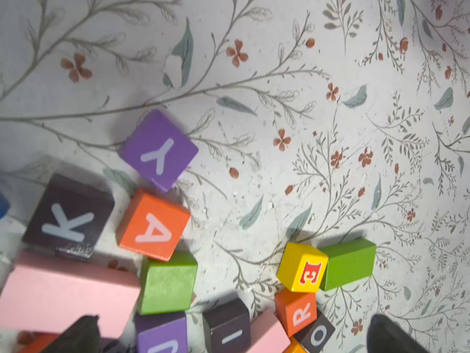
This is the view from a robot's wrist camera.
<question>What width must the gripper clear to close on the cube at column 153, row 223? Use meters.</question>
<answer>0.032 m</answer>
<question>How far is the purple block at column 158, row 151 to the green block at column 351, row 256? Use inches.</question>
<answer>7.2 in</answer>
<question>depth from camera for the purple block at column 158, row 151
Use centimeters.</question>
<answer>14.3 cm</answer>
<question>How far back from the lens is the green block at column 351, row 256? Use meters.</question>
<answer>0.235 m</answer>
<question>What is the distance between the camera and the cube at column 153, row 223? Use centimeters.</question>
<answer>14.9 cm</answer>
